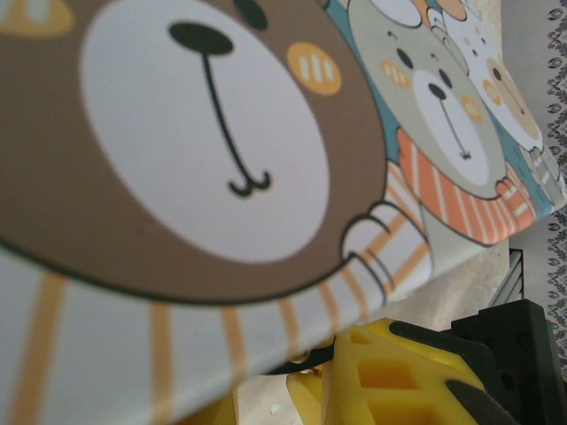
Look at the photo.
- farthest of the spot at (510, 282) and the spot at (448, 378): The spot at (510, 282).
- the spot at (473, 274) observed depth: 416 mm.
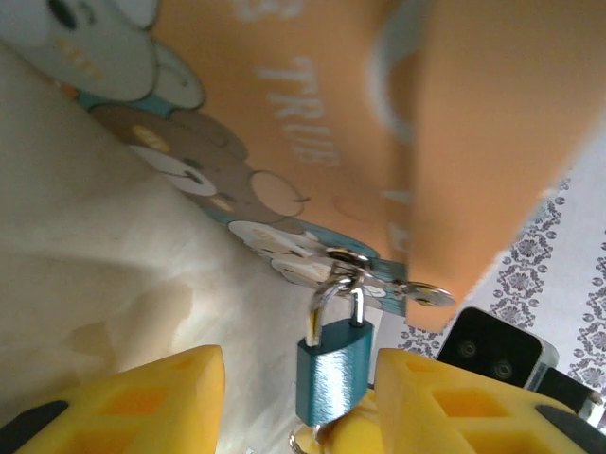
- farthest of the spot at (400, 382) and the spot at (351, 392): The spot at (351, 392).
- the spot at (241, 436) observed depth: 175 mm.
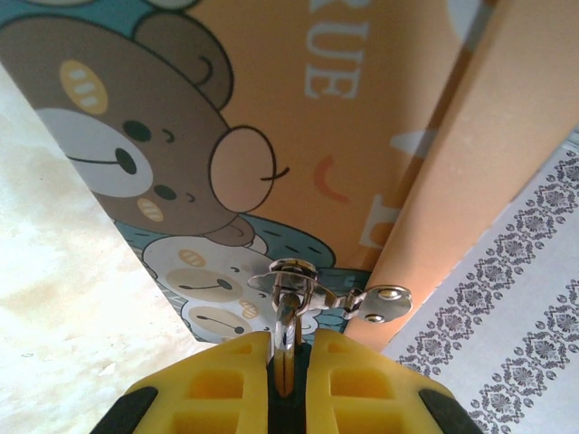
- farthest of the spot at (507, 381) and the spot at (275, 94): The spot at (507, 381).
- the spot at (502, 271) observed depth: 656 mm.
